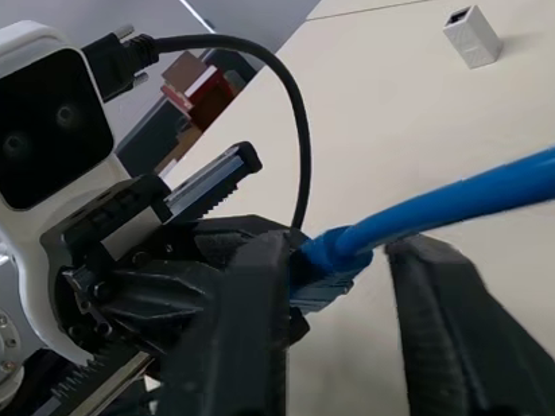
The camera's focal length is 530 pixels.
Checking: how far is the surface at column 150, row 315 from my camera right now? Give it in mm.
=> About 132 mm
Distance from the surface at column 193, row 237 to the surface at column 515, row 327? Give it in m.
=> About 0.116 m
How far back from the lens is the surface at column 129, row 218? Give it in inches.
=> About 6.1 in
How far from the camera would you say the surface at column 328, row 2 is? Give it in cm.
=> About 66.1 cm
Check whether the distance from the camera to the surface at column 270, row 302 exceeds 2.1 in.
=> Yes
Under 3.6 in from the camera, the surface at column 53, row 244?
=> No
